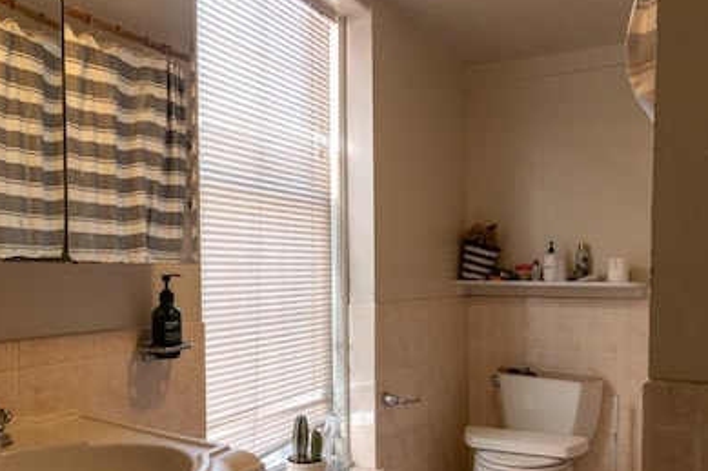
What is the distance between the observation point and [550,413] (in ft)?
9.32

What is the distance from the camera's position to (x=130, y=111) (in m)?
1.40

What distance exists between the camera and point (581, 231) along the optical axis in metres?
3.09

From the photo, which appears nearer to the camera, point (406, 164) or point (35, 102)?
point (35, 102)

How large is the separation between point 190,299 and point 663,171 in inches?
47.1

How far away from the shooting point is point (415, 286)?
271cm

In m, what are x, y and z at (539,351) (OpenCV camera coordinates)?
(0.98, 0.62, 3.09)

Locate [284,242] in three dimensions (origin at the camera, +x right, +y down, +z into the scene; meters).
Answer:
(-0.25, 0.03, 2.14)

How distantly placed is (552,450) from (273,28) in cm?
202

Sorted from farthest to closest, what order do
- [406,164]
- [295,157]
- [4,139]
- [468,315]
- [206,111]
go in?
1. [468,315]
2. [406,164]
3. [295,157]
4. [206,111]
5. [4,139]

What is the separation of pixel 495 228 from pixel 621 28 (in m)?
1.10

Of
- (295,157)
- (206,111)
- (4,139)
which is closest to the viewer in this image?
(4,139)

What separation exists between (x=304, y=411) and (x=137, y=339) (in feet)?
3.20

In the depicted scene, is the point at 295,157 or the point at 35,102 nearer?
the point at 35,102

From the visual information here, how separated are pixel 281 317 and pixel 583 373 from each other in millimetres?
1734

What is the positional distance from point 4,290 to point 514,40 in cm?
260

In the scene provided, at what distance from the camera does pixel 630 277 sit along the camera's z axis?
2940mm

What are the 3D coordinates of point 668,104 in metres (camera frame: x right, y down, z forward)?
(0.34, -0.14, 0.66)

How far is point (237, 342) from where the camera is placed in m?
1.87

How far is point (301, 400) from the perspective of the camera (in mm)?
2174

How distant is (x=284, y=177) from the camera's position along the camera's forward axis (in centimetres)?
216

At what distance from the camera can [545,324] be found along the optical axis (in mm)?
3086

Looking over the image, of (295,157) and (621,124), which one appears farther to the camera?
(621,124)
